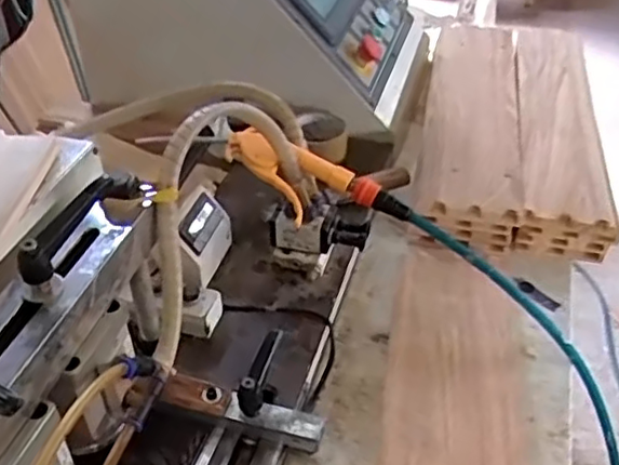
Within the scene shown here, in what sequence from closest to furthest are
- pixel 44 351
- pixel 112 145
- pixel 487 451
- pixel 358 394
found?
pixel 44 351
pixel 487 451
pixel 358 394
pixel 112 145

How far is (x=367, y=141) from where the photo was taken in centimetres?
103.8

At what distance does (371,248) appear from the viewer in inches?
33.53

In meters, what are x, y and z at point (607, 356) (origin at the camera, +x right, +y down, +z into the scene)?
(0.828, 0.345, 1.931)

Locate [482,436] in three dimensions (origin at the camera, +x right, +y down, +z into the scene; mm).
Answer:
(157, 186, 625)

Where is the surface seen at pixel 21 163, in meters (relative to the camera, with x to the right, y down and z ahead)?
(-0.246, -0.059, 0.578)

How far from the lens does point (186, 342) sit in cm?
68.7

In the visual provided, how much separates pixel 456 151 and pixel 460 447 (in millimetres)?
415

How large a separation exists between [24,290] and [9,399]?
0.143 meters

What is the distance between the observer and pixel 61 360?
47.3 cm

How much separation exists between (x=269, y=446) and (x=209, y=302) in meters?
0.167

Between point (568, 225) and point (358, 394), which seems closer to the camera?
point (358, 394)

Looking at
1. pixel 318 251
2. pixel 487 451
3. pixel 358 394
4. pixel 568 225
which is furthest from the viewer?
pixel 568 225

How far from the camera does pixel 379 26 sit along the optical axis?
1106 millimetres

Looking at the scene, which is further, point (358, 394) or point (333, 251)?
point (333, 251)

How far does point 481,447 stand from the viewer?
0.614 meters

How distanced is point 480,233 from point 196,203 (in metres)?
0.348

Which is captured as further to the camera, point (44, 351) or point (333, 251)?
point (333, 251)

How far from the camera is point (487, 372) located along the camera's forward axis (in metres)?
0.676

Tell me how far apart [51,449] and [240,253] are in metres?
0.386

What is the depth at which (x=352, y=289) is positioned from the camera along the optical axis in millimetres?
798

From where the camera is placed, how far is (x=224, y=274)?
773 millimetres

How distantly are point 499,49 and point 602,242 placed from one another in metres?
0.490
